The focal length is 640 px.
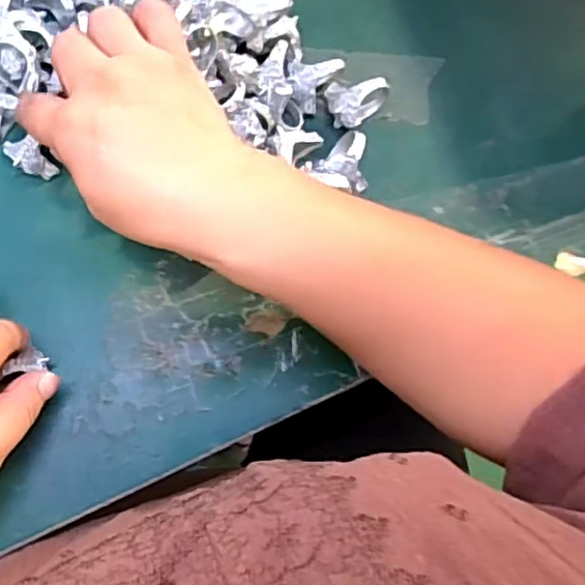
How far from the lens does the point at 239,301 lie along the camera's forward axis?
13.83 inches

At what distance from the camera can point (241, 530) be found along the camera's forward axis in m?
0.202

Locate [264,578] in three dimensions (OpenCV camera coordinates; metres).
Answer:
(-0.010, 0.084, 0.188)

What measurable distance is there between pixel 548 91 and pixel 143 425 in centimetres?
29.7

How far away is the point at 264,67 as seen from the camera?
1.216 feet

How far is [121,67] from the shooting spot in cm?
27.2

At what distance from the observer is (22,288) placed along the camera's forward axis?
0.328 metres

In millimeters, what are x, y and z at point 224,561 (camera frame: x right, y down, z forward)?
(-23, 83, 194)

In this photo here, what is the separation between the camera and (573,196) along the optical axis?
0.414 meters

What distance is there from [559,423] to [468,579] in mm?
111

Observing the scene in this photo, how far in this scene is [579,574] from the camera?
193mm

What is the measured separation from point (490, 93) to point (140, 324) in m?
0.239

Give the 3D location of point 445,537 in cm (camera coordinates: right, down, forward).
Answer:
(3.9, 6.9, 19.3)

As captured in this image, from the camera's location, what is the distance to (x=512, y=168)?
40.9 cm

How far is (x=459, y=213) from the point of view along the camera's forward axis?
0.396 meters
